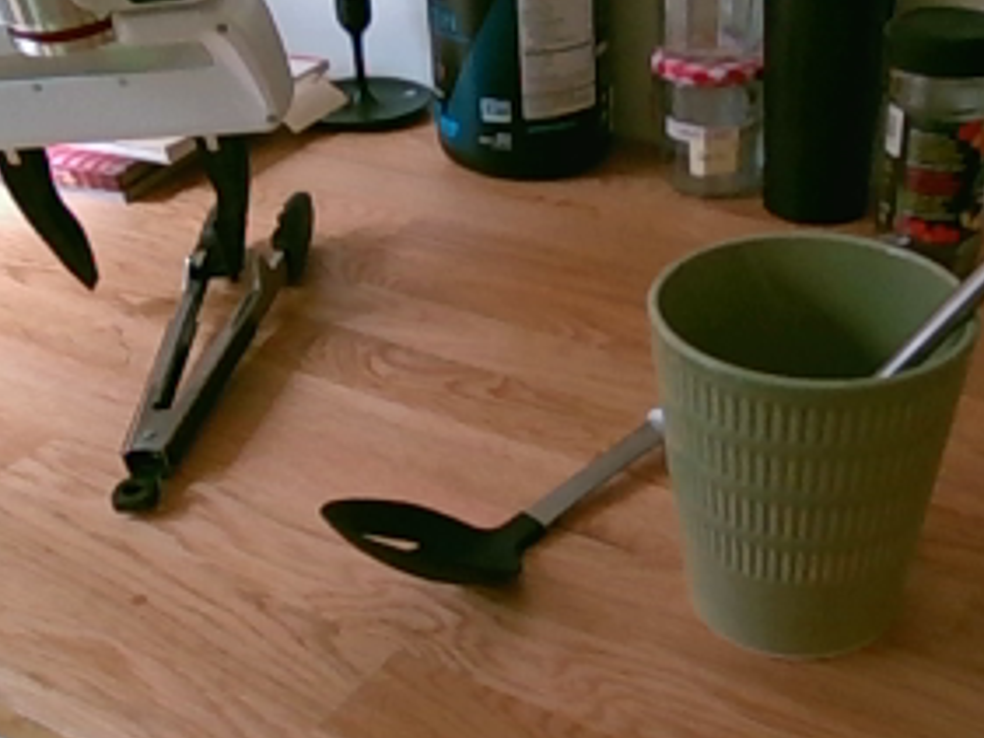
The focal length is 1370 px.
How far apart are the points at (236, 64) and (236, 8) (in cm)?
2.7
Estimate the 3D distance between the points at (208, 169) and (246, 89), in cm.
6.1
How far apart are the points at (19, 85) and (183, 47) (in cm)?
9.0
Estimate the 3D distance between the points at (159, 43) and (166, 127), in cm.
4.6
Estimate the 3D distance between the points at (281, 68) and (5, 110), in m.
0.143
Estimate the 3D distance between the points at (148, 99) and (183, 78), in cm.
2.4
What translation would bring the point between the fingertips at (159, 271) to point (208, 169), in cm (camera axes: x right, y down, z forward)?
4.6, -5.0, -5.6
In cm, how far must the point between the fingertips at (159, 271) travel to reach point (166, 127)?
10.9
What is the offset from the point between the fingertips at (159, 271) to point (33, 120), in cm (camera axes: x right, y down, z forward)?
-3.6, -7.1, -8.2
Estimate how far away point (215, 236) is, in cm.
76.8
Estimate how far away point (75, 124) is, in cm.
71.6
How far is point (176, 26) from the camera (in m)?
0.672
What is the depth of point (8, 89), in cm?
70.4
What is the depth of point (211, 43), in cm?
68.6
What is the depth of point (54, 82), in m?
0.701
